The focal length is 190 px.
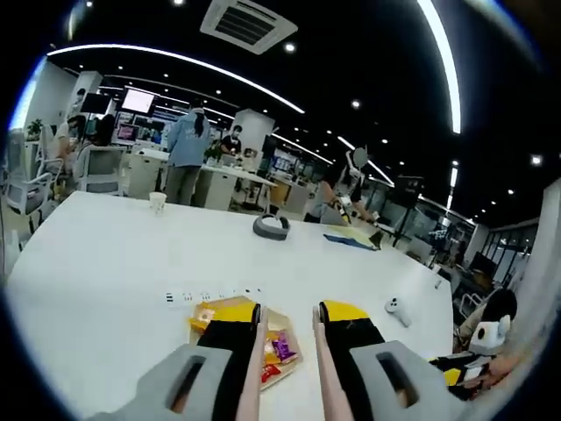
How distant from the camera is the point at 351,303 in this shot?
52.4 cm

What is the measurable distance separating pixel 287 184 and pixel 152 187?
10.812 feet

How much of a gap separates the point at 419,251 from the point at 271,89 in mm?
5238

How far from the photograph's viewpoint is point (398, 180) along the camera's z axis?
193.7 cm

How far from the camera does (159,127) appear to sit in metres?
4.013

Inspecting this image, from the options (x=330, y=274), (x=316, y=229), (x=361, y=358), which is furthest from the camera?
(x=316, y=229)

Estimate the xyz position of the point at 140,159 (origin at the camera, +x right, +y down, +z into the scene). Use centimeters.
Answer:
(-183.2, -71.8, 171.9)

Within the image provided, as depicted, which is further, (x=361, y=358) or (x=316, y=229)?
(x=316, y=229)

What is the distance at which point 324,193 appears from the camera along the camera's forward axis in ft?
5.093

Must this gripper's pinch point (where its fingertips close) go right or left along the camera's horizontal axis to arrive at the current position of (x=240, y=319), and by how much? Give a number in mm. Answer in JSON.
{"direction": "left", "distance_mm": 21}

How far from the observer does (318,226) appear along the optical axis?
1.356 meters

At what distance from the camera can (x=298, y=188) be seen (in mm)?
4833

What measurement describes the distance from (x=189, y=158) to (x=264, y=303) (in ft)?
6.197

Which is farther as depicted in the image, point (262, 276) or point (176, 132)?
point (176, 132)

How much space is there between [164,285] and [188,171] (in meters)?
1.910

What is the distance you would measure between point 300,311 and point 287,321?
0.094m

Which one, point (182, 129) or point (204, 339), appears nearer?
point (204, 339)

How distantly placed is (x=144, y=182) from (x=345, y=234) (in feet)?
7.921

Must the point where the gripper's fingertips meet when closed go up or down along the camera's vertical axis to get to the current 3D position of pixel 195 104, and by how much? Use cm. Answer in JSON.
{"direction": "up", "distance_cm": 132.6}

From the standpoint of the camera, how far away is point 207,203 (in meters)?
2.570

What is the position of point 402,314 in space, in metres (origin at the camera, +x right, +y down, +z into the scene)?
(0.400, 0.337, 0.477)

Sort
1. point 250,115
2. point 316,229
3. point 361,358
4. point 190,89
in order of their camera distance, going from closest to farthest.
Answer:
point 361,358 → point 316,229 → point 190,89 → point 250,115

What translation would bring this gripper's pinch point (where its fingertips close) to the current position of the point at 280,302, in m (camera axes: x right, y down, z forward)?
(-0.011, 0.169, 0.315)

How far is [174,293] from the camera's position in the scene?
1.056 feet

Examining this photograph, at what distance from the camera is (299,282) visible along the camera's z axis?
0.557 m

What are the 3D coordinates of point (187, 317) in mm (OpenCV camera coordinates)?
(-190, 195, 280)

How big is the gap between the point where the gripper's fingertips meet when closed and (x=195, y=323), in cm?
22.4
